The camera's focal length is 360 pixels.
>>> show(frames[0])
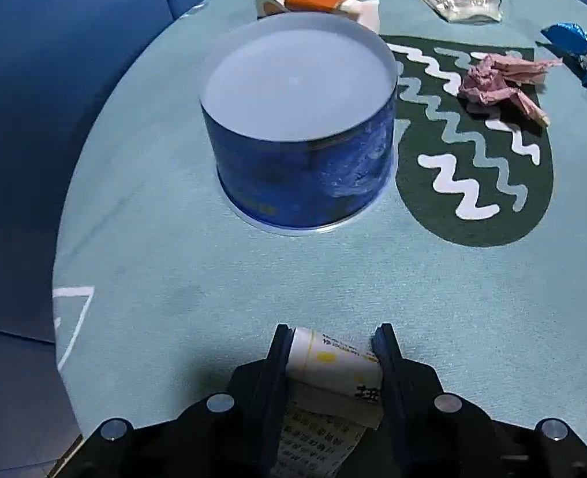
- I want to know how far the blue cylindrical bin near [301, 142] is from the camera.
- 10.2 cm
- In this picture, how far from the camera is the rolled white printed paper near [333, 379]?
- 9.5 cm
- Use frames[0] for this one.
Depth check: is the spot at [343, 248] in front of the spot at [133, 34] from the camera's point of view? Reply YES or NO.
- YES
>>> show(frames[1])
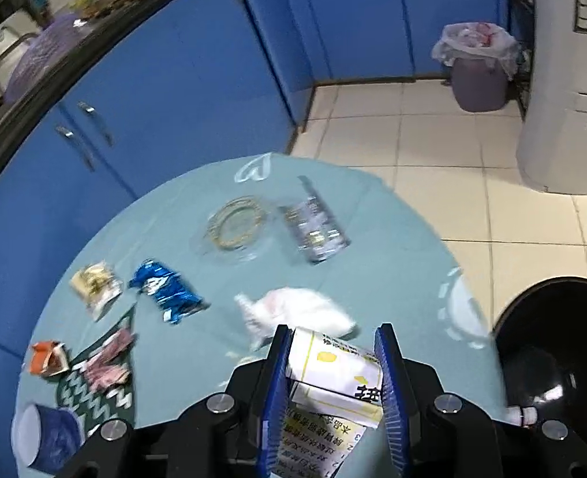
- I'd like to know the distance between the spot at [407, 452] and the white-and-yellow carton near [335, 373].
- 4.0 cm
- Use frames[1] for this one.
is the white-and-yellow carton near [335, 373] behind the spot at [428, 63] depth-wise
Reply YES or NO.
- NO
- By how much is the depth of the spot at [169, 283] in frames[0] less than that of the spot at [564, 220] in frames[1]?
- 68.0 cm
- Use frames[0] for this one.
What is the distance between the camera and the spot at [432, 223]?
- 14.2 cm
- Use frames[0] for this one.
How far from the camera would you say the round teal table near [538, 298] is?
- 12.5 cm
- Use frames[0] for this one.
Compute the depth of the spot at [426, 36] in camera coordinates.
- 18.8 cm
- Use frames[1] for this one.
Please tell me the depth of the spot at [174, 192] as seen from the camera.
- 43.7 cm
